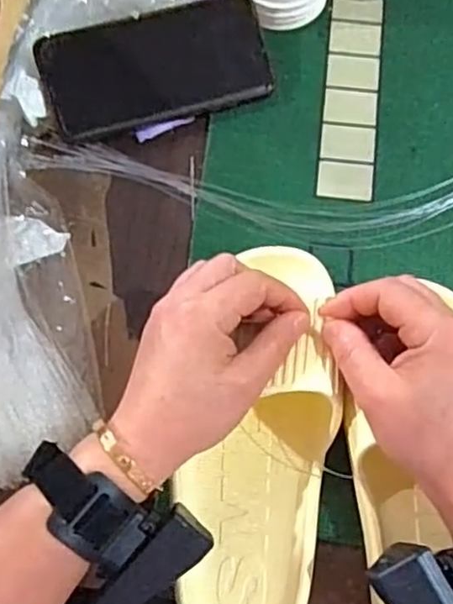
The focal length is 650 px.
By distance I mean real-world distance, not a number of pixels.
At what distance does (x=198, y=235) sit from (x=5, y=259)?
5.11 inches

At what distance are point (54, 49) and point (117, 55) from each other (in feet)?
0.14

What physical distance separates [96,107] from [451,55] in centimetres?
27.0

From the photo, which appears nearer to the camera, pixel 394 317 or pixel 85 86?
pixel 394 317

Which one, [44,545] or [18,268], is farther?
[18,268]

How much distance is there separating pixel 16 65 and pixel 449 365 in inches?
14.45

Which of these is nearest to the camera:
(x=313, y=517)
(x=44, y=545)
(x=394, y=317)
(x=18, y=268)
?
(x=44, y=545)

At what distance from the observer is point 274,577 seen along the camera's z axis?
13.96 inches

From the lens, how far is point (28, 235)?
1.502 ft

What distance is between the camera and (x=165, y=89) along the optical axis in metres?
0.50

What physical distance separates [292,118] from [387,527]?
296mm

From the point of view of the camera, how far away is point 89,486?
1.001 ft

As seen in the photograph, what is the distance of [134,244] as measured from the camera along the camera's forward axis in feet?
1.51

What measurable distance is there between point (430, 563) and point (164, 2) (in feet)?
1.37

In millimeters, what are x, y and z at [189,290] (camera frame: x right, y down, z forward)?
(-19, -5, 347)

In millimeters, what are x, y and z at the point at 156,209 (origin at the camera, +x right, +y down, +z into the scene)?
(-49, -63, 471)

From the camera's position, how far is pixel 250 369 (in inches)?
13.05

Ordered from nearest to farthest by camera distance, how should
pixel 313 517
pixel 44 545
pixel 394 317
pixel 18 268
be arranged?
pixel 44 545
pixel 394 317
pixel 313 517
pixel 18 268

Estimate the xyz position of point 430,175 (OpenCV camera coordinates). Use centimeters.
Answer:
(14.6, -8.8, 46.9)

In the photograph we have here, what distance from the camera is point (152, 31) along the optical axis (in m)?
0.50

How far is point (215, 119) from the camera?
19.38 inches

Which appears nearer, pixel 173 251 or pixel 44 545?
pixel 44 545

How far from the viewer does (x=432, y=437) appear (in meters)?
0.31
